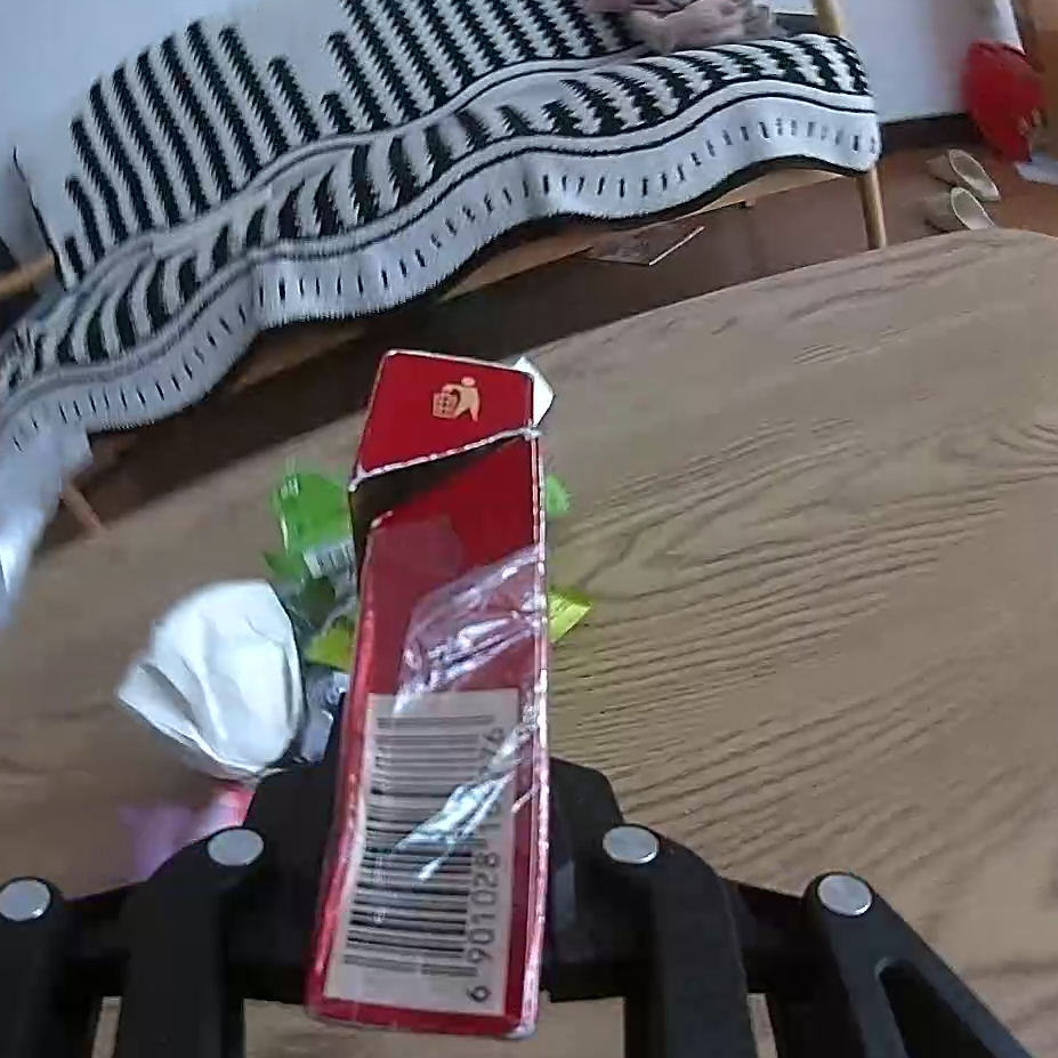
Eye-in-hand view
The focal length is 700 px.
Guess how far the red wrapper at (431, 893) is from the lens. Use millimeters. Estimated at 69 mm.
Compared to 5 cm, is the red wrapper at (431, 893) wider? nope
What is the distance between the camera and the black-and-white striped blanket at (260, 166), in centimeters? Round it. That's 130 cm.
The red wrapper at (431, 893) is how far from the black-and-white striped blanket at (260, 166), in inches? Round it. Somewhere around 61 in.
